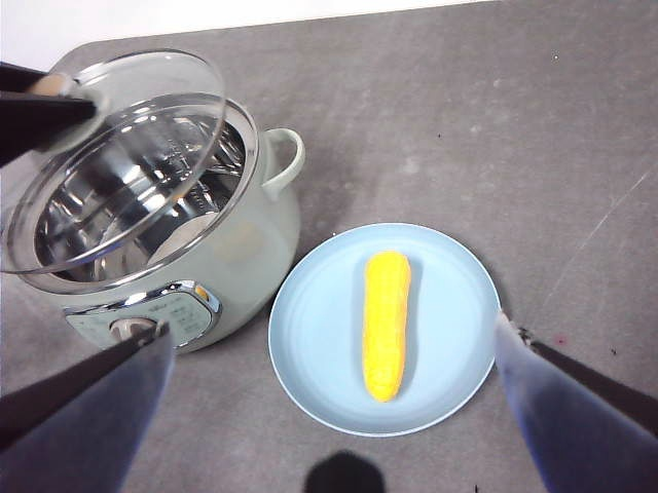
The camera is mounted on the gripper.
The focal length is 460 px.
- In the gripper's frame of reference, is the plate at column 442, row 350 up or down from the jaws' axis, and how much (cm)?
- You'd move 15.0 cm down.
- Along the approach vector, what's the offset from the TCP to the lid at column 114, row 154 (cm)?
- 36.5 cm along the approach axis.
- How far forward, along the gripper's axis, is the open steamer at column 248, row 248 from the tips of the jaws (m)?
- 0.249 m more.
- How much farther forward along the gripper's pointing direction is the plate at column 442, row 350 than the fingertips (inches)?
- Around 8.4 in forward.
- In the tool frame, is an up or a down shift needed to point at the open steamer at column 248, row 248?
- Go down.
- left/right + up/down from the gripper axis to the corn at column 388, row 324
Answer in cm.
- It's 4.2 cm right and 12.5 cm down in the gripper's frame.
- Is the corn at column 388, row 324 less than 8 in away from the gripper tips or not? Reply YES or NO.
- NO
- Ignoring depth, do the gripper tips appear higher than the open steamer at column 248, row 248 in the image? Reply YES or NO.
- NO.
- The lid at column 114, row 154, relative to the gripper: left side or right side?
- Pretty sure it's left.
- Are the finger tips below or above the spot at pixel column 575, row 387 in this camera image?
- In the camera image, the finger tips are above the spot at pixel column 575, row 387.
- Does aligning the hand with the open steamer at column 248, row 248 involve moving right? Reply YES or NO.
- NO
